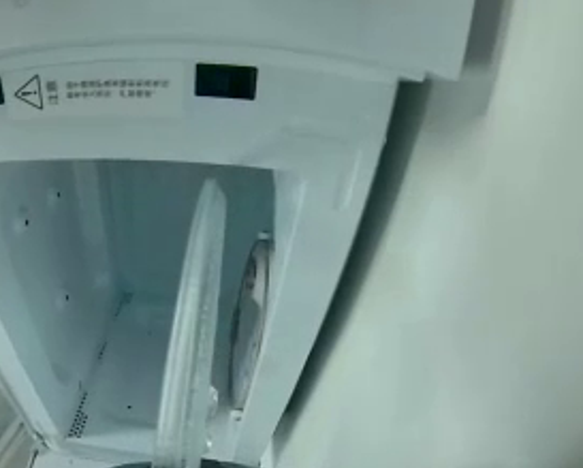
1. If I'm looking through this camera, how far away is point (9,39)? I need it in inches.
3.2in
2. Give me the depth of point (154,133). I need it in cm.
12.1cm
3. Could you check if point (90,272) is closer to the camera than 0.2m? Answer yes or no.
No
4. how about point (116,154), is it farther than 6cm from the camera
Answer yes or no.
Yes
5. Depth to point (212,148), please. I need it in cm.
12.8cm
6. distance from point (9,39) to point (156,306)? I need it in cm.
41.9cm
